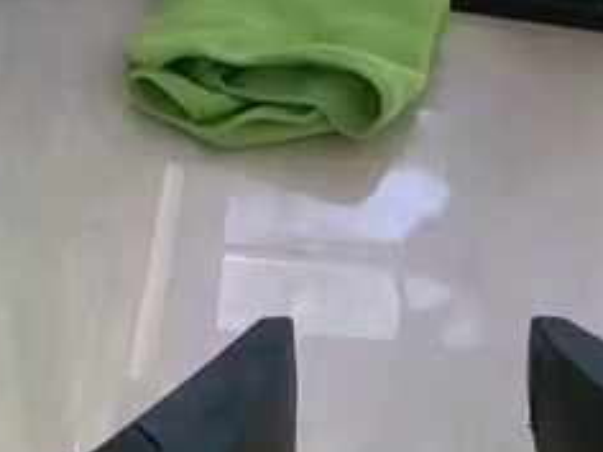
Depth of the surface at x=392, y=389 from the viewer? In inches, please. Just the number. 11.9
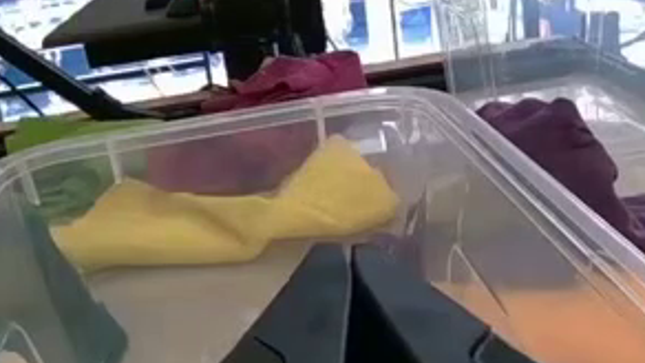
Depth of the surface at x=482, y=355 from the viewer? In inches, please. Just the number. 2.8
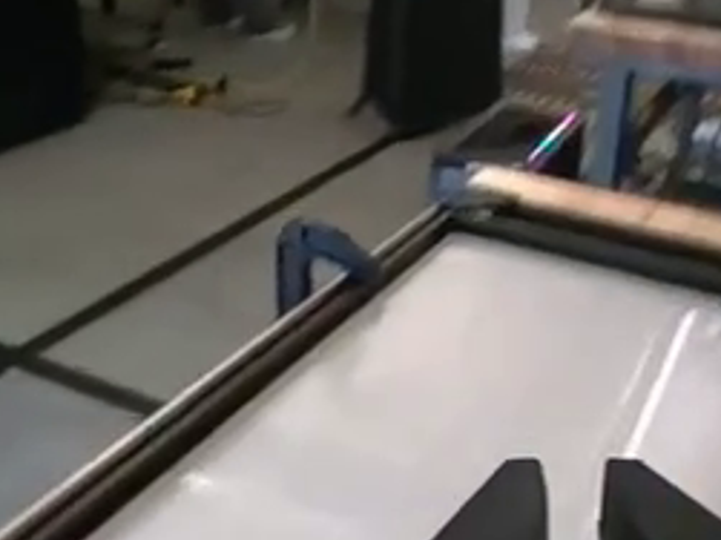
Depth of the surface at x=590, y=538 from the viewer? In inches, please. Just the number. 19.9
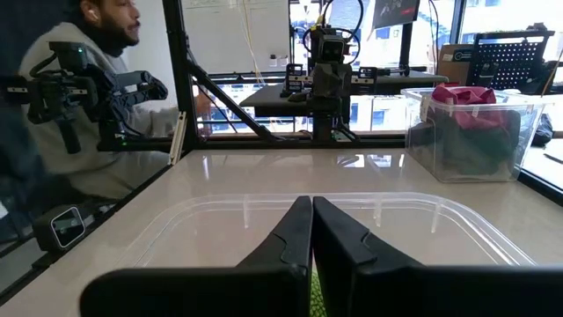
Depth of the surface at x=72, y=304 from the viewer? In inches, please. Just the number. 11.7
